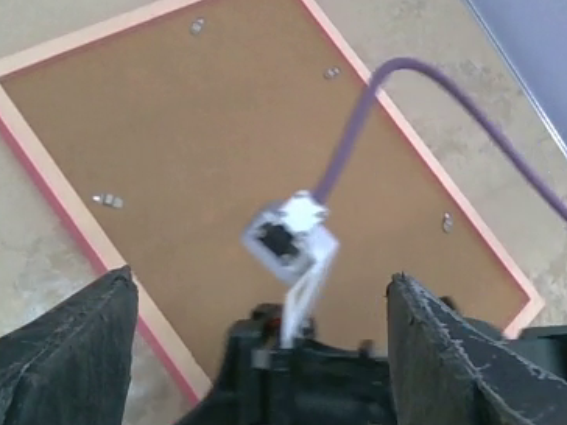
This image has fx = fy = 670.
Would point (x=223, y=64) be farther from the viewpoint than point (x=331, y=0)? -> no
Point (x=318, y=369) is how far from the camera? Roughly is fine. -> 35cm
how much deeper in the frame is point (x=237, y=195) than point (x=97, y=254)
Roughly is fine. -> 8cm
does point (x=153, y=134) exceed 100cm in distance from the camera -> no
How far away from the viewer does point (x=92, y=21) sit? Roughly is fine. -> 57cm
